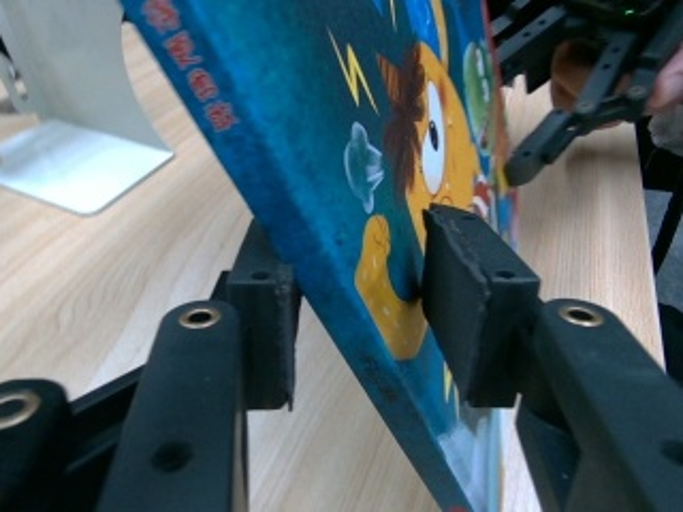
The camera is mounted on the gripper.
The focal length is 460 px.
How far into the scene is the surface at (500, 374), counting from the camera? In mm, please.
About 85 millimeters.

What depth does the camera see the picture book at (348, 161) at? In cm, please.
About 8.5 centimeters.

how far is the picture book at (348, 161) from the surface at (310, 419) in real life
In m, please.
About 0.142 meters.

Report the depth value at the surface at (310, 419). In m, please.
About 0.196 meters.

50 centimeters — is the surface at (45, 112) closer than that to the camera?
Yes.

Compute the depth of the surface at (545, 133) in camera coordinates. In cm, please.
About 23.2 centimeters.

